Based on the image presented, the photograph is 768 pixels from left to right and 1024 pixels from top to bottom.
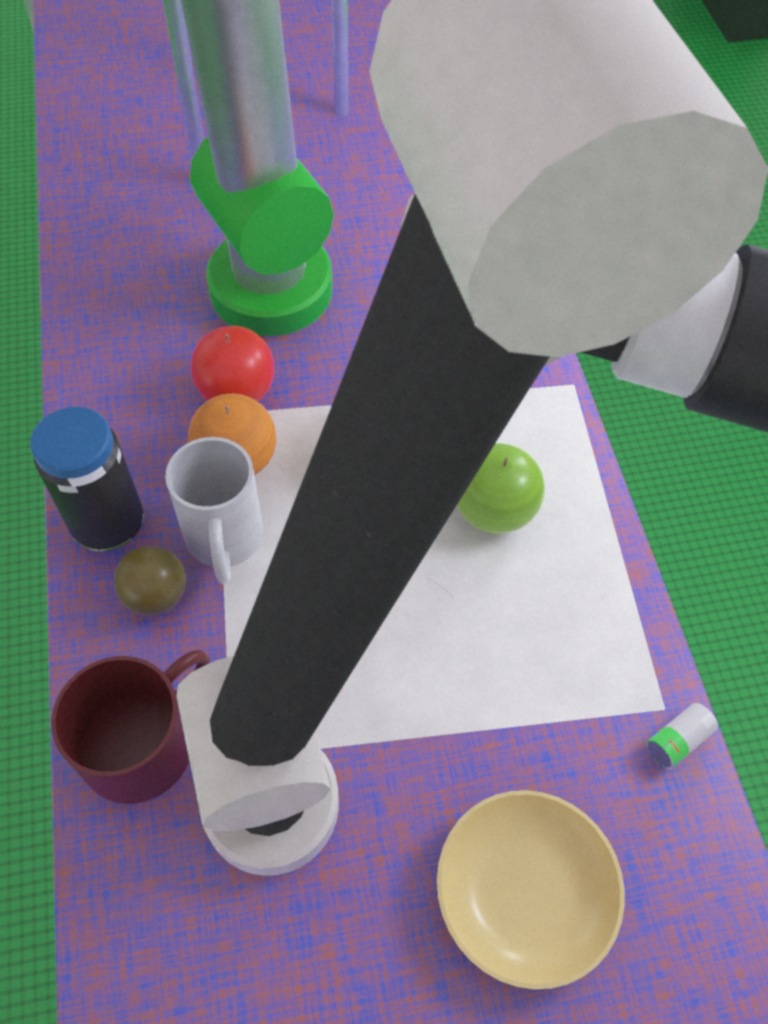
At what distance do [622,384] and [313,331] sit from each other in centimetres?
131.3

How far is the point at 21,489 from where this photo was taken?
1.95 metres

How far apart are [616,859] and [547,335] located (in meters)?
0.53

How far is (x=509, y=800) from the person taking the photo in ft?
2.29

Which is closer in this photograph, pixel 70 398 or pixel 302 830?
pixel 302 830

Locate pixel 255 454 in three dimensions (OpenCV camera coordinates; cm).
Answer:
(-10.9, -4.9, 81.7)

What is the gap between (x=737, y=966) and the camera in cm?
66.8

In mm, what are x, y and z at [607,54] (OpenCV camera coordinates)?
(49, -100, 211)

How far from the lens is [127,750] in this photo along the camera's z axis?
731 mm

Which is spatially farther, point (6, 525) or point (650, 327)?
point (6, 525)

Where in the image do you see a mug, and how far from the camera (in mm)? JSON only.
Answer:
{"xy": [214, 484], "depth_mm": 823}

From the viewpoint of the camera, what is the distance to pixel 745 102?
2.63m

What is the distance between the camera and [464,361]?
0.28 m

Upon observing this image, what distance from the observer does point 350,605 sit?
1.283 feet

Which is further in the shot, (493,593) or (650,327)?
(493,593)

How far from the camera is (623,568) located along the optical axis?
2.709 ft

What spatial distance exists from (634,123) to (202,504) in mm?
677

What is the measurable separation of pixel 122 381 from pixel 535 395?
39.4cm
